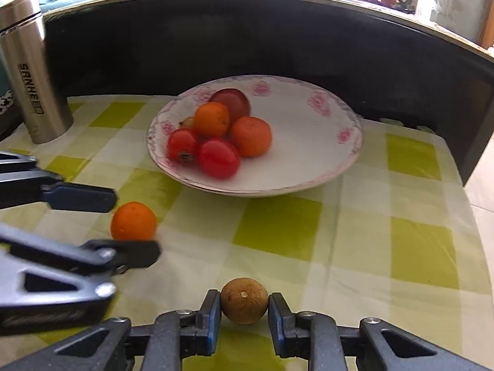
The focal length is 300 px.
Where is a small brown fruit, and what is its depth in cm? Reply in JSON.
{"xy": [244, 301], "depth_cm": 13.5}
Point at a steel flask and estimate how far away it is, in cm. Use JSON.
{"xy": [29, 70], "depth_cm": 23.3}
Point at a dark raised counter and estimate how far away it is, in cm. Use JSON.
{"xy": [280, 30], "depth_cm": 25.1}
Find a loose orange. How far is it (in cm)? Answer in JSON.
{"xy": [134, 221], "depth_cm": 18.5}
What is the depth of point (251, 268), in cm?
19.3
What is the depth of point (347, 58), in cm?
25.5
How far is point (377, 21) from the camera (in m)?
0.209
